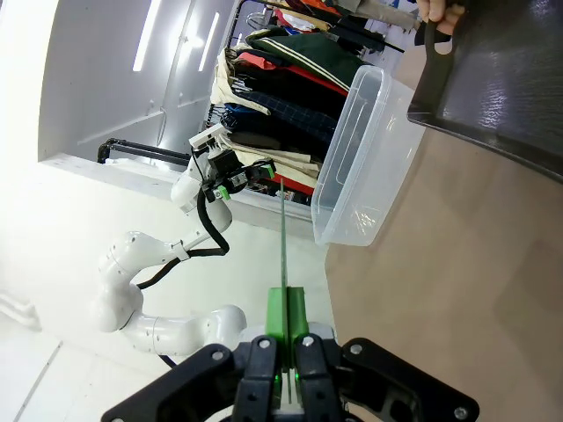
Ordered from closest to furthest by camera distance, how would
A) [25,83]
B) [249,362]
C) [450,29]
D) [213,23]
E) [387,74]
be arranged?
[249,362], [450,29], [387,74], [25,83], [213,23]

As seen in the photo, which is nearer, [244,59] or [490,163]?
[490,163]

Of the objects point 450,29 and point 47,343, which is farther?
point 47,343

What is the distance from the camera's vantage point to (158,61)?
3048 millimetres

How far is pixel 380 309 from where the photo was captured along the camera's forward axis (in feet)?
1.563

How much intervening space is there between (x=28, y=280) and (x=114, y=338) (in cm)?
94.6

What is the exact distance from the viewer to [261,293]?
6.424 feet

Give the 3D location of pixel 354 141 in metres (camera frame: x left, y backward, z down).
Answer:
(-0.150, -0.643, -0.161)

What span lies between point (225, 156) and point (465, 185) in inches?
18.10

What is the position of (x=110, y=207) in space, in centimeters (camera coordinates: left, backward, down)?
(106.6, -178.2, -6.9)

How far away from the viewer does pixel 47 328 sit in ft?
7.792

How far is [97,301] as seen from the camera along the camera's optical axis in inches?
28.41

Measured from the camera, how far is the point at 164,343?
76.8cm

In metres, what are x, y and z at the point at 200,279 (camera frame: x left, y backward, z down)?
(0.521, -1.955, 0.388)

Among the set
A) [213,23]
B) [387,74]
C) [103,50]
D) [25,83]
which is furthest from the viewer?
[213,23]

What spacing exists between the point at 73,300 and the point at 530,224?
110.98 inches

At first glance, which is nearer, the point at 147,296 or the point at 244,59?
the point at 244,59

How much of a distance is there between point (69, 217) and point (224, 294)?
46.76 inches

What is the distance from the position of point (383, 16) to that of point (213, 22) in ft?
10.186

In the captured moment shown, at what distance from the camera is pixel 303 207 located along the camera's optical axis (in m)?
2.217

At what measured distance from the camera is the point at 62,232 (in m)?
1.875

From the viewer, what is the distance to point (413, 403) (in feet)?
0.245

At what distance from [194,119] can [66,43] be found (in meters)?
3.835
